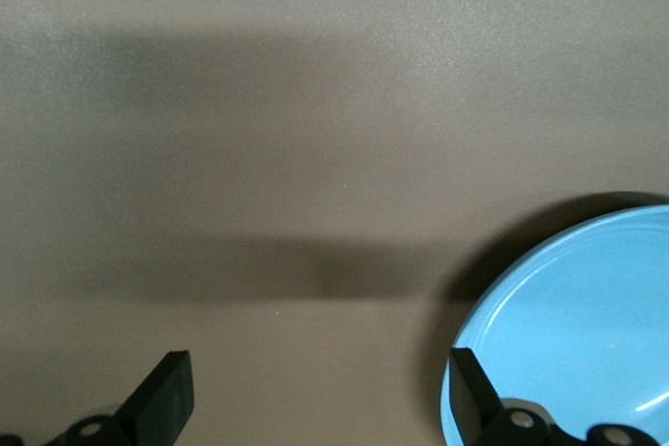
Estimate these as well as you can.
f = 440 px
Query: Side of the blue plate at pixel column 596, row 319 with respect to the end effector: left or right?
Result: right
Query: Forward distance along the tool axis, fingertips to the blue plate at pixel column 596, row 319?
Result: 64 mm
